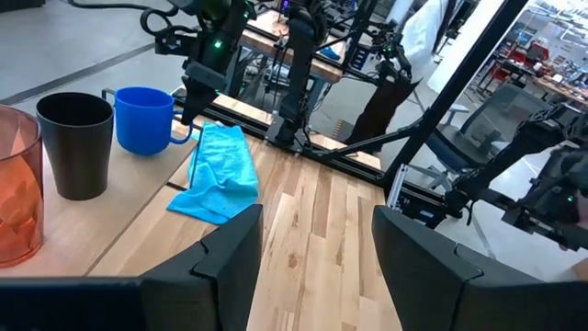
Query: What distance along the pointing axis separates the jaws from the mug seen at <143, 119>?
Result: 35.4 centimeters
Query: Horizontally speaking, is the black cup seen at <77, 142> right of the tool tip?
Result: no
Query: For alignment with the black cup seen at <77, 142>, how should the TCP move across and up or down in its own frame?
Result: 26.4 centimeters to the left; 3.4 centimeters down
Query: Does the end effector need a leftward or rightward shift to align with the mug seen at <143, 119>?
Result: left
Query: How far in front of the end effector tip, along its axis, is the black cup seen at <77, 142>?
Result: 23.4 centimeters
